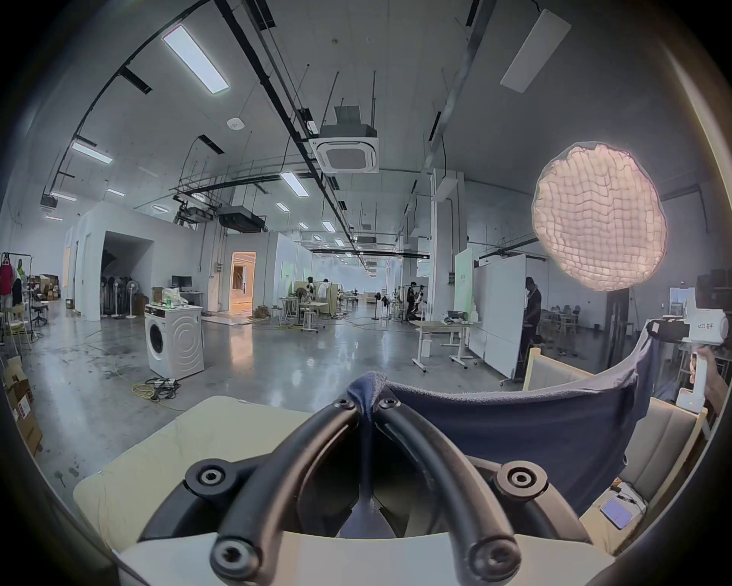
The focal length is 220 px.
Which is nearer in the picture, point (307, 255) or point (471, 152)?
point (471, 152)

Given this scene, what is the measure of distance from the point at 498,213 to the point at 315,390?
7649 mm

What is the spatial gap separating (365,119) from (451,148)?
2386 millimetres

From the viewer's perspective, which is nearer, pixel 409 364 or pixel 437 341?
pixel 409 364

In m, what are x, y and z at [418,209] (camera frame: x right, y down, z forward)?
(1.793, -2.941, 7.089)

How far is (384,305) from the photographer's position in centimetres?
710.4

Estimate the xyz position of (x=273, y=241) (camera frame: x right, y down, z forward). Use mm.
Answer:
(-3074, -1723, 6616)

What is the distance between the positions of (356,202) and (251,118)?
16.126 ft

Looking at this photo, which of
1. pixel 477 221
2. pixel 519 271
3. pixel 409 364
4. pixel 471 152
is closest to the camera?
pixel 519 271

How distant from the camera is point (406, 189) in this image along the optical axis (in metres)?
7.036

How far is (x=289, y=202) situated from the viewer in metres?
7.083

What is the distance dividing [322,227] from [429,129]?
4.804m

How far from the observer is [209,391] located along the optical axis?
1.802m

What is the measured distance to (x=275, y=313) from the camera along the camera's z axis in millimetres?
6388

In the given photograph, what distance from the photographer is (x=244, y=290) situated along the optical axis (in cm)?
676.7

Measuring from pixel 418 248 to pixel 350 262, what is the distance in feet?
8.023

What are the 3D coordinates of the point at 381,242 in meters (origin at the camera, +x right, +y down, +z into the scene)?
(0.524, -1.866, 7.715)

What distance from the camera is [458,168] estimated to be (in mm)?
5504

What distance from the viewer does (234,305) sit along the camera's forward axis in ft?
22.160

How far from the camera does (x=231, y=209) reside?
5.463 m

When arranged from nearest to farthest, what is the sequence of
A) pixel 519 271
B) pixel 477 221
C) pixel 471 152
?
pixel 519 271 < pixel 471 152 < pixel 477 221

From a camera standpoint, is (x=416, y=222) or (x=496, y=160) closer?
(x=496, y=160)

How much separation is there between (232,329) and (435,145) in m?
6.531
